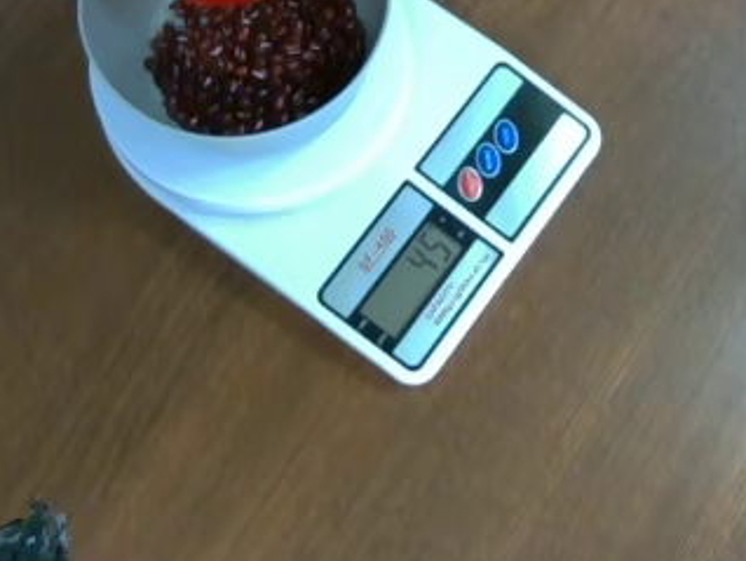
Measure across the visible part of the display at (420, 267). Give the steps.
True size ≈ 5.3 cm
Opposite edges: (376, 326), (447, 232)
Size in pixels = √((447 − 376)² + (326 − 232)²) = 118 px
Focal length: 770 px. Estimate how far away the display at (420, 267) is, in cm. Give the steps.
Depth = focal length × true size / size in pixels = 770 × 5.3 / 118 = 34.6 cm
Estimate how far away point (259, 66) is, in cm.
32.2
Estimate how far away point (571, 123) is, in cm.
35.8
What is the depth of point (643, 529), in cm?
33.9
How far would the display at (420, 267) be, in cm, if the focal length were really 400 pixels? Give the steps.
Depth = focal length × true size / size in pixels = 400 × 5.3 / 118 = 18.0 cm
